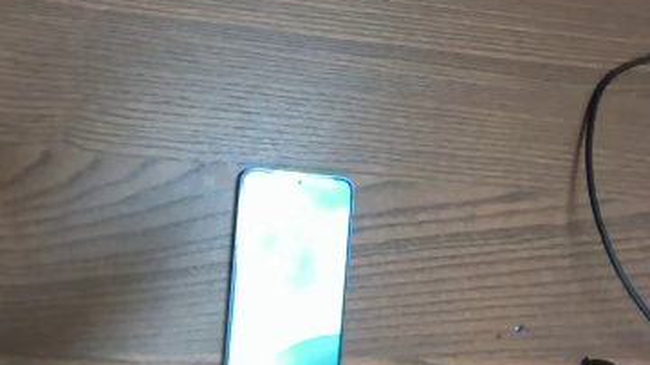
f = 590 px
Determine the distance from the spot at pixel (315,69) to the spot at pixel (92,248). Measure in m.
Roughly 0.184 m
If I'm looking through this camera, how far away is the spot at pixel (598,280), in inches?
Roughly 18.2 in
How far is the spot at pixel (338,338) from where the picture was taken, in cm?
Roughly 38.0 cm
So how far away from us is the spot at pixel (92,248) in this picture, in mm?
Roughly 340 mm
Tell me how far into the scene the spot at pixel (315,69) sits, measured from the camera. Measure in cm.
Roughly 39.4 cm
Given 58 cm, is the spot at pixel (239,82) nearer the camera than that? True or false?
True
